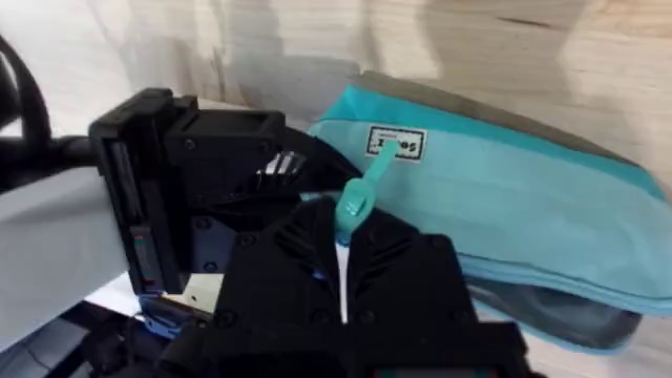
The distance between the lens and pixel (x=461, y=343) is 10 cm.
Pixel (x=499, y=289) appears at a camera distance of 22 cm.
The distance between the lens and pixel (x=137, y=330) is 55 cm.
